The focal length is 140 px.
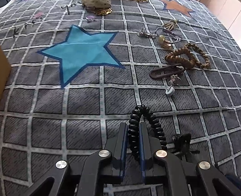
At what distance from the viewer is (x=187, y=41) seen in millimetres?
242

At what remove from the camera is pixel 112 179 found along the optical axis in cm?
6.9

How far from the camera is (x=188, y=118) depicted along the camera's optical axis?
16.1 cm

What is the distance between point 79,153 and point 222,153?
17.9 cm

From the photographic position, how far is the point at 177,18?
289 millimetres

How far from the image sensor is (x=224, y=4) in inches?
41.09

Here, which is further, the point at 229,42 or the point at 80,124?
the point at 229,42

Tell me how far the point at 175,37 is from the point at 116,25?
11.7 centimetres

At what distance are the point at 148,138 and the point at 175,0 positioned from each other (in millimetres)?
491

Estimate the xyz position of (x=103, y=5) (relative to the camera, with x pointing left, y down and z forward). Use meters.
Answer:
(0.044, -0.203, 0.259)

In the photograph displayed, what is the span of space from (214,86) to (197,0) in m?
2.042

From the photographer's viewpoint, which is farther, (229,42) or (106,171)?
(229,42)

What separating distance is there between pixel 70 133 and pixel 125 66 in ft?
0.370

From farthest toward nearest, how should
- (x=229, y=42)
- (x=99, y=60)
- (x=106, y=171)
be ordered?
(x=229, y=42) → (x=99, y=60) → (x=106, y=171)

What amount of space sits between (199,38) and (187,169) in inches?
11.92

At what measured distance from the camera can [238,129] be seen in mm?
160

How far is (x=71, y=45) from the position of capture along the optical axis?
0.645ft

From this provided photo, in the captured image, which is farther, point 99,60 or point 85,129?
point 99,60

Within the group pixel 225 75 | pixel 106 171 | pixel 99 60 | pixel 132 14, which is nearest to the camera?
pixel 106 171

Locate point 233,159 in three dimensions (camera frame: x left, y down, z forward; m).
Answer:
(-0.158, 0.092, 0.136)

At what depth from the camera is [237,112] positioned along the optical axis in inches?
6.92

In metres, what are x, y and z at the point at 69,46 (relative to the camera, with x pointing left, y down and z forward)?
(0.081, -0.079, 0.196)

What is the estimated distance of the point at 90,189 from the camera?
0.054 meters
